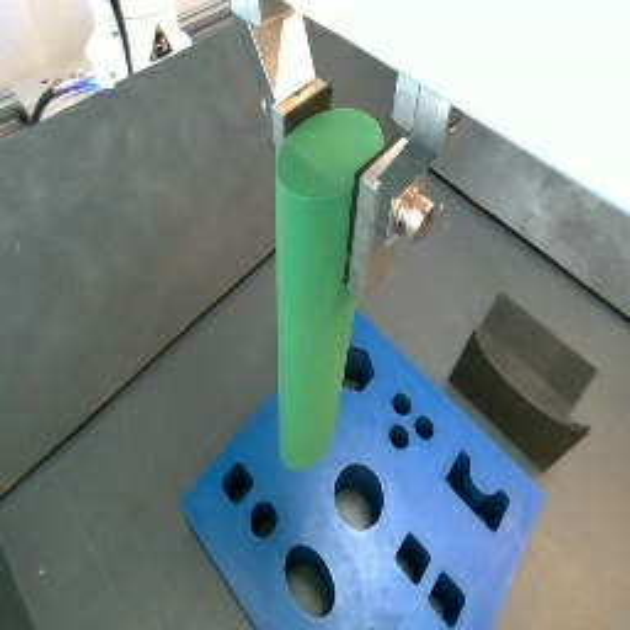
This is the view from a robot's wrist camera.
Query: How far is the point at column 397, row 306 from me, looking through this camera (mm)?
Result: 497
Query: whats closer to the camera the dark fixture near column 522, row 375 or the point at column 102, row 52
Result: dark fixture near column 522, row 375
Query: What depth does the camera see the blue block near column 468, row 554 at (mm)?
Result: 316
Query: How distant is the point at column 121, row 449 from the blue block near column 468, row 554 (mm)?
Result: 337
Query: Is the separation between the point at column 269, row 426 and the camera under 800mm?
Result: Yes.
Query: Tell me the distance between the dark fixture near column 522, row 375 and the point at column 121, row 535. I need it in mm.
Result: 451
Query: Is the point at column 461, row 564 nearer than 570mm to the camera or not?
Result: Yes.
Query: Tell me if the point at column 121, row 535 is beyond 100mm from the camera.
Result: Yes.
